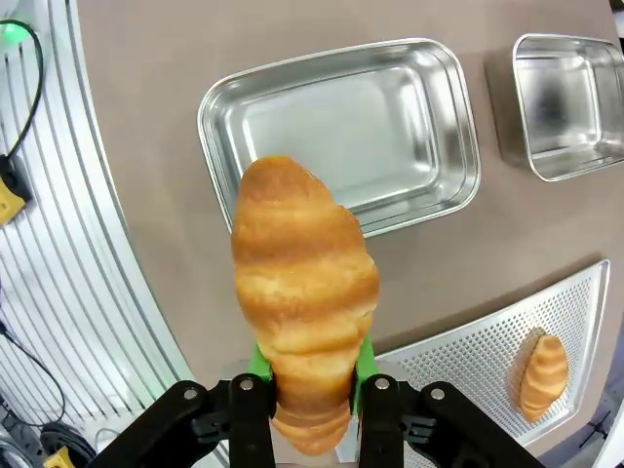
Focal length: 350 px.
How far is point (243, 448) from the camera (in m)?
0.077
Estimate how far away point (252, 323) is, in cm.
11.0
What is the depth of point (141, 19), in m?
0.225
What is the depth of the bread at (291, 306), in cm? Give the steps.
Physical size: about 4.4 cm
Edge pixels: (243, 314), (378, 292)
Size in the image = sqrt((378 - 243)^2 + (314 - 292)^2) = 137 px
Depth = focal length * physical size / size in the image = 350 * 4.4 / 137 = 11.2 cm
